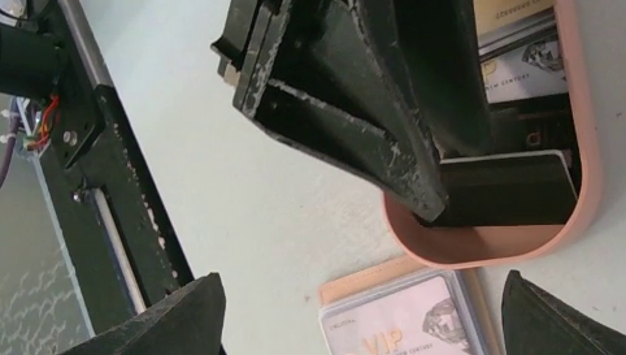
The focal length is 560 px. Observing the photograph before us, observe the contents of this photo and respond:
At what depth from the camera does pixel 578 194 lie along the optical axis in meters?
0.254

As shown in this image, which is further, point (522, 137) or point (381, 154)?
point (522, 137)

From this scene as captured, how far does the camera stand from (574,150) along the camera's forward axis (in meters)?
0.258

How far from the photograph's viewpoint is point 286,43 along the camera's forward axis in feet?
0.617

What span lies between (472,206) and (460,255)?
0.027 metres

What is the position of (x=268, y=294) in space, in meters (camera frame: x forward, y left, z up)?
(0.384, 0.030, -0.081)

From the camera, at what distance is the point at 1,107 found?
67.1cm

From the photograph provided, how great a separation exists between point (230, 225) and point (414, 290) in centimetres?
16.7

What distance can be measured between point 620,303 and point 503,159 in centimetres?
8.8

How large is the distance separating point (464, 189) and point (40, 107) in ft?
1.515

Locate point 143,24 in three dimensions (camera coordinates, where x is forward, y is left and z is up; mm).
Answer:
(513, 145, 131)

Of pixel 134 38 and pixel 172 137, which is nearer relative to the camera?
pixel 172 137

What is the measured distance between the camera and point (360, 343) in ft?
1.033

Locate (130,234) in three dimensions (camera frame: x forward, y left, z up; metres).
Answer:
(0.489, 0.153, -0.049)

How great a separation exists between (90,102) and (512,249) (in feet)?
1.350

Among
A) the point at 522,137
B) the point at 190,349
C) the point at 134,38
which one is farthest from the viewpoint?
the point at 134,38

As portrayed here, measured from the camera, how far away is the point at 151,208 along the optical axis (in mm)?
478

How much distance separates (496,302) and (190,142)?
27.4cm

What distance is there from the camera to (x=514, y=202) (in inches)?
10.61

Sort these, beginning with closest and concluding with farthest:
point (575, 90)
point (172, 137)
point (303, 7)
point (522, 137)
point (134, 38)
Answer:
point (303, 7)
point (575, 90)
point (522, 137)
point (172, 137)
point (134, 38)

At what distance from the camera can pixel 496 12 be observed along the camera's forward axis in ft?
0.931

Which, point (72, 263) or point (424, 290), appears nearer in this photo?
point (424, 290)

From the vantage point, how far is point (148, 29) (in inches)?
19.95
